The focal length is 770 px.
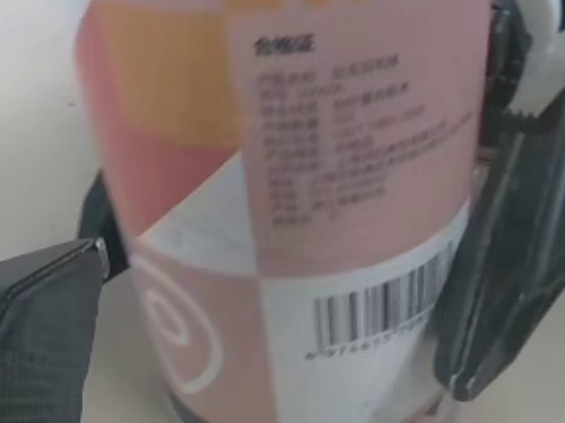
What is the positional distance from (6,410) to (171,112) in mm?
47

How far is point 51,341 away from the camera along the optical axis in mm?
83

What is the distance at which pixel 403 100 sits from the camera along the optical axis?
0.104 m

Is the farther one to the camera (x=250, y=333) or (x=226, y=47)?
(x=250, y=333)

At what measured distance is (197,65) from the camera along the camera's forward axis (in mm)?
98

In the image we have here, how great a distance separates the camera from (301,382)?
0.131 m

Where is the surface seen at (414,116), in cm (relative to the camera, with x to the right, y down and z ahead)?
(1.8, -1.3, 10.6)

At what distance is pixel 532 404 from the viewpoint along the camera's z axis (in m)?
0.163

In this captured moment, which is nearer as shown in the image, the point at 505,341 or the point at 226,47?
the point at 226,47

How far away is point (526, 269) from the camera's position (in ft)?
0.410

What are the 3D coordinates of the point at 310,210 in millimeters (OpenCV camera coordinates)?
(4, 0, 110)

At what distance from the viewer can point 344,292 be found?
0.394ft

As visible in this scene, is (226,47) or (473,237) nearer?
(226,47)

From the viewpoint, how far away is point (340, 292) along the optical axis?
0.394ft

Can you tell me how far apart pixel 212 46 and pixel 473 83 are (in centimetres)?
4.1

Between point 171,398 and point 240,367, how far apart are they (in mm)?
35

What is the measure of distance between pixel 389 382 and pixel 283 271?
0.113 feet

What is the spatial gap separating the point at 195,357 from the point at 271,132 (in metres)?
0.051

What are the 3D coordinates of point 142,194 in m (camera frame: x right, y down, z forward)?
(-0.021, -0.003, 0.118)

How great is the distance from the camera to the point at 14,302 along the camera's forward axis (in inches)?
2.94
